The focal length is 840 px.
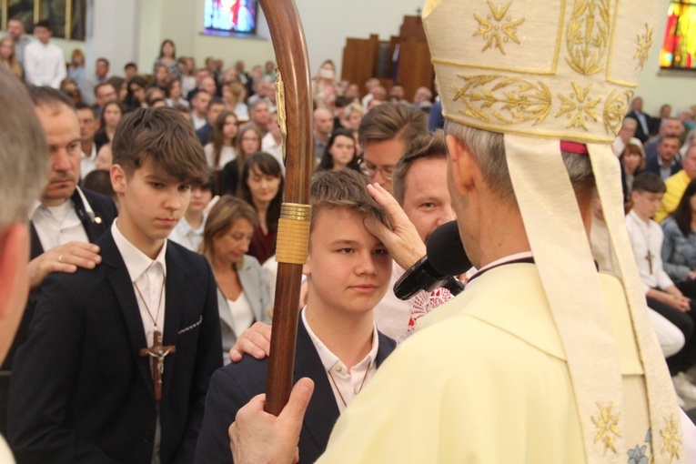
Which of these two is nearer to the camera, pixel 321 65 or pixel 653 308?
pixel 653 308

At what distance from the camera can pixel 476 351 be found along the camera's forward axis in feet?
4.31

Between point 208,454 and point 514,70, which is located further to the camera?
point 208,454

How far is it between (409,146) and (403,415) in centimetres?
187

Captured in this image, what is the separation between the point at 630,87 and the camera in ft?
5.13

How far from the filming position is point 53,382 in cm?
229

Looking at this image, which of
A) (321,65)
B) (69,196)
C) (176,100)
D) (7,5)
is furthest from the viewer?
(321,65)

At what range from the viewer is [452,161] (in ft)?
4.96

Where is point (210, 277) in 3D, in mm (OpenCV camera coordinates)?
(-458, 150, 2803)

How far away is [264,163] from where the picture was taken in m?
5.83

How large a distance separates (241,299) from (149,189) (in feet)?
5.71

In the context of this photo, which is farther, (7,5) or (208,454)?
(7,5)

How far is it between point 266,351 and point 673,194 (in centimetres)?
738

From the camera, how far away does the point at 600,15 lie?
1.48 meters

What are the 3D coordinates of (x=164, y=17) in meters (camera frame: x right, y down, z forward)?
(-3.71, -4.33, 16.98)

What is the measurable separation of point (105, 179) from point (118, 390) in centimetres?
260

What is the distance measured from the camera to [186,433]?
2635 millimetres

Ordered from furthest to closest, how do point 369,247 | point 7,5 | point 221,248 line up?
point 7,5 > point 221,248 > point 369,247

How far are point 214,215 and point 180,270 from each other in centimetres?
187

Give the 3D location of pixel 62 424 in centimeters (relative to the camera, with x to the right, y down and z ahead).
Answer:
(-80, 54, 235)

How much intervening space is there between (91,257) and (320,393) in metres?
0.86

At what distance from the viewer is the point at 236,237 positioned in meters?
4.43

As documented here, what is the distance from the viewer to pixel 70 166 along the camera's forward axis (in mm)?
3049
